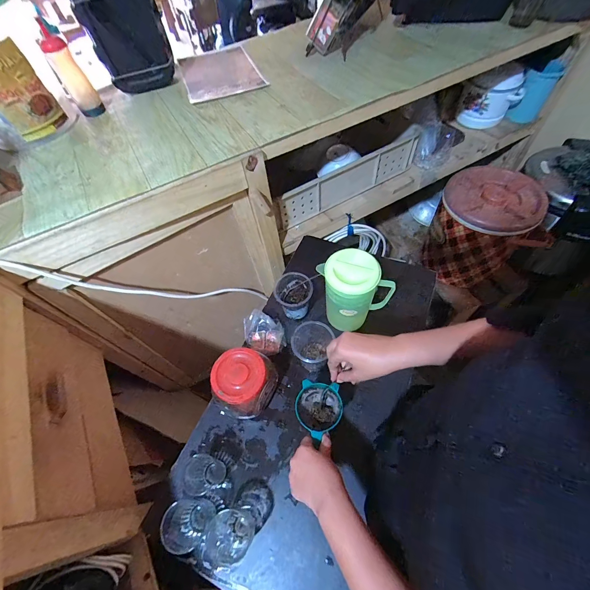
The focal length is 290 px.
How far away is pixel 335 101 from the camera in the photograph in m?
0.721

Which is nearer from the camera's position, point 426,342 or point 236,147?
point 426,342

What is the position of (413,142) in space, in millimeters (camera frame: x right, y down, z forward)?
(385, -495, 946)

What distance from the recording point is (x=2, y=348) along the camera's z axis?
484mm

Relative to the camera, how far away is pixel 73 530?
439mm

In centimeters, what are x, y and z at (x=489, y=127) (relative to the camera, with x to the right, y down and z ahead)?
(74.7, -64.2, 111.8)

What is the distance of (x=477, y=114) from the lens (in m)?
1.071

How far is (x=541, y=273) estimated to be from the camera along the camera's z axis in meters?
1.100

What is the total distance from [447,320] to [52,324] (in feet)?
3.817

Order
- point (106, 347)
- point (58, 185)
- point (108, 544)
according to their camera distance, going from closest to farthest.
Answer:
1. point (108, 544)
2. point (58, 185)
3. point (106, 347)

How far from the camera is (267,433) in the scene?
0.626 metres

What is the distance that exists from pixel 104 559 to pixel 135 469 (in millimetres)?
263

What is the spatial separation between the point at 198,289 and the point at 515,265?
1159 mm

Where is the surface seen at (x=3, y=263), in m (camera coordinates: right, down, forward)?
(-0.555, -0.059, 0.553)

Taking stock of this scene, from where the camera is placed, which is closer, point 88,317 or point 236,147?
point 236,147

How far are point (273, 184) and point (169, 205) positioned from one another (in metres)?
0.637

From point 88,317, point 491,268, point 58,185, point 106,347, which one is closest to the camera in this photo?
point 58,185

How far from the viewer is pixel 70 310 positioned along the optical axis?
2.287 ft

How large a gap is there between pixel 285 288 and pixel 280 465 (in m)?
0.384

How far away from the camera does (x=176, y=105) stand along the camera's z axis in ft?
2.537

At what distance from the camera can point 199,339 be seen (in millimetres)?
1101

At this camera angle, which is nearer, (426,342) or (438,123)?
(426,342)

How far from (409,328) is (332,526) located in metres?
0.501
